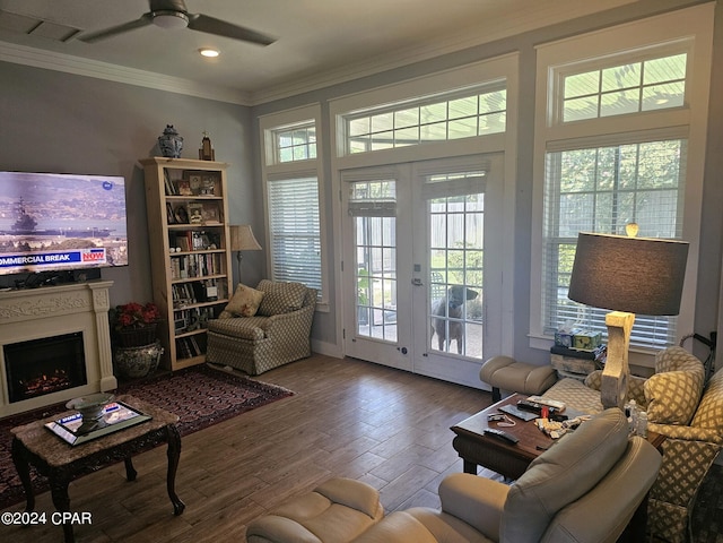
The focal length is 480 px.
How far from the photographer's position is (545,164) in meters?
3.58

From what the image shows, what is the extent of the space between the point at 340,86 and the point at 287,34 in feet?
3.50

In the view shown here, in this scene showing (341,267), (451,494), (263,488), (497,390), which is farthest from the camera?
(341,267)

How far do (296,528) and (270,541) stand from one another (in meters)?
0.09

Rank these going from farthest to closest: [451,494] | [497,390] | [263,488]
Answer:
[497,390], [263,488], [451,494]

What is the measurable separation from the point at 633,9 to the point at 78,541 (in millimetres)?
4490

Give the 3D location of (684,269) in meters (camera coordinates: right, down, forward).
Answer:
(1.28, -0.01, 1.91)

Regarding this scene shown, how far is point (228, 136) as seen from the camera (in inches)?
222

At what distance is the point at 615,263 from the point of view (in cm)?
195

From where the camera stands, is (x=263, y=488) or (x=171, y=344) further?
(x=171, y=344)

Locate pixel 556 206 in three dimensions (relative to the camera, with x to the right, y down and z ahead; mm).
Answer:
(1464, -488, 3596)

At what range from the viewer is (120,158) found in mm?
4770

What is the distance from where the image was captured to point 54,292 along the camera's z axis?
4.03 meters

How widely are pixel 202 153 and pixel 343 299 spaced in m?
2.20

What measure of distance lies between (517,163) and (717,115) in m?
1.26

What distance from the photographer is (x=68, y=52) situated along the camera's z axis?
4.25 m

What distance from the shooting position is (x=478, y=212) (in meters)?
4.03

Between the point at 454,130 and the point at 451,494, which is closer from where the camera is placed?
the point at 451,494

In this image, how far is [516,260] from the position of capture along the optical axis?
12.5 ft

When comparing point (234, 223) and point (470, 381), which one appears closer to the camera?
point (470, 381)

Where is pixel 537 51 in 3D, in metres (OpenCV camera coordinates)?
(1.31, -1.64, 3.56)

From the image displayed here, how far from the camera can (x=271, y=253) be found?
232 inches

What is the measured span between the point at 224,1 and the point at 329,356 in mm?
3516
